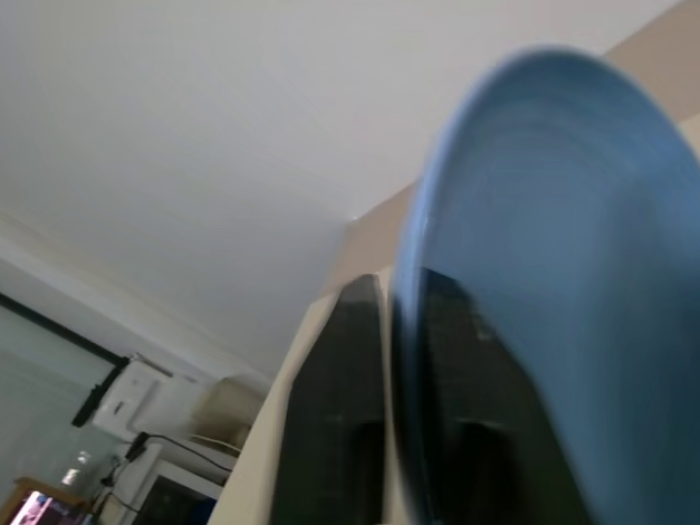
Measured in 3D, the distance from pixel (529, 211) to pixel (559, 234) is 0.017 metres.
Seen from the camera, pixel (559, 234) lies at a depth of 0.143 metres.
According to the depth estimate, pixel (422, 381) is 0.069 metres from the camera.
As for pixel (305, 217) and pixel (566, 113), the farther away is pixel (305, 217).
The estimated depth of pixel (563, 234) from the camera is 0.144 metres.
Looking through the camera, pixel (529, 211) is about 0.135 metres away.
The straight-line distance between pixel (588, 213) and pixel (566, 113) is 0.035 metres.
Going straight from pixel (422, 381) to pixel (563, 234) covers 0.099 metres.
